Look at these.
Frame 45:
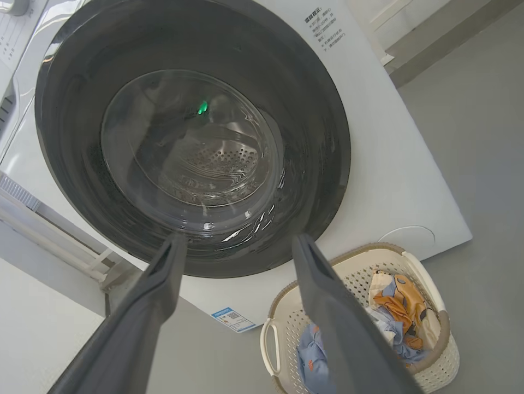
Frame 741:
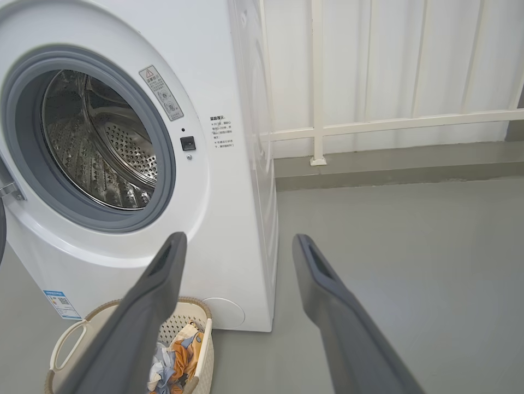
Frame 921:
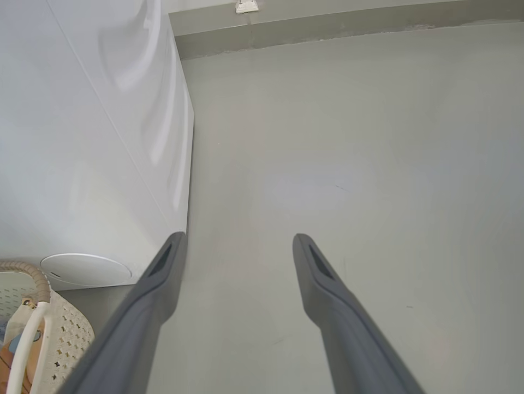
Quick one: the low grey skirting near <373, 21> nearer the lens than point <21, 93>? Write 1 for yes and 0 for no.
0
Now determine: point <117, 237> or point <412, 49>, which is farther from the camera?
point <412, 49>
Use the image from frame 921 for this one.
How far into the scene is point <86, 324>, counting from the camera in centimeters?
31.8cm
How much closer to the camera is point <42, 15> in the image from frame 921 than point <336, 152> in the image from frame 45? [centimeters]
22.7cm
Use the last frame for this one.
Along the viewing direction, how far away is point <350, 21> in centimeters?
80.7cm
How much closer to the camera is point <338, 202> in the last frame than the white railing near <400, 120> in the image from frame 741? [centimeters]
69.0cm
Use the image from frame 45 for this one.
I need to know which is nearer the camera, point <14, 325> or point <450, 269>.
point <450, 269>
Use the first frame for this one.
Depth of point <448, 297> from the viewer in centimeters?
49.3cm
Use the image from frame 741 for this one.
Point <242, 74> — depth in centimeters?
35.6cm
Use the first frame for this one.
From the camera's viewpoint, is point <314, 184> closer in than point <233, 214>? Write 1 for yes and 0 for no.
1
